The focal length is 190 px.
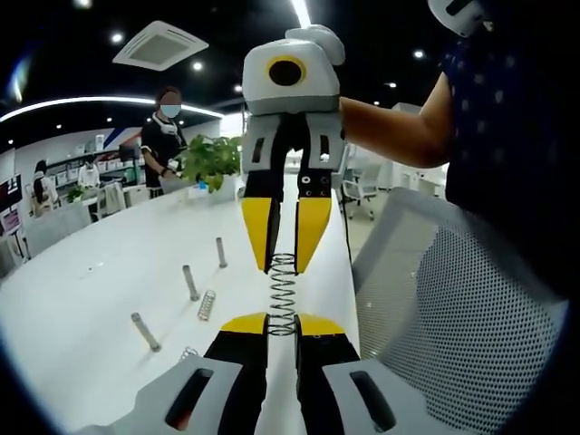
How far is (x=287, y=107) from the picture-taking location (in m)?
0.139

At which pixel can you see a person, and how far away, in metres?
[165, 136], 1.159 metres

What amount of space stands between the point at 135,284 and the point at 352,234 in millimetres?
2505

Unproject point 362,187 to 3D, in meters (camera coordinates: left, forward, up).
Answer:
(-1.361, 3.165, 0.668)

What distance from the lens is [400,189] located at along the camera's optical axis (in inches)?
10.59

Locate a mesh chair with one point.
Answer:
(453, 300)

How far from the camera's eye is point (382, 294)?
247 millimetres

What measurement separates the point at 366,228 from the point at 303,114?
272.5cm

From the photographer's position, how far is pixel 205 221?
1.978 feet

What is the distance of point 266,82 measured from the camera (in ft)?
0.375

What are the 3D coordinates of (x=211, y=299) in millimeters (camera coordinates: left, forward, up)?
(110, 254, -110)

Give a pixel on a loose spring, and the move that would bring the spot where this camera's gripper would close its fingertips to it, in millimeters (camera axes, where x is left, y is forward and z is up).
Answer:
(207, 304), offset (117, 127, -55)

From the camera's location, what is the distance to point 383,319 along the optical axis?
0.712 ft

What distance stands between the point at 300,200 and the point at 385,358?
22.2cm

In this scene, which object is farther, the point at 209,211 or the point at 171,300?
the point at 209,211

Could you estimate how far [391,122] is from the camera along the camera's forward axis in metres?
0.227

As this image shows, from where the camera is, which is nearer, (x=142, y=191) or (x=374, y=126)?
(x=374, y=126)

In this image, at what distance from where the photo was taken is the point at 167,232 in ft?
1.693

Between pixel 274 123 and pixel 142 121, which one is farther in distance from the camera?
pixel 142 121

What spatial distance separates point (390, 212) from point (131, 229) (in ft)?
2.577
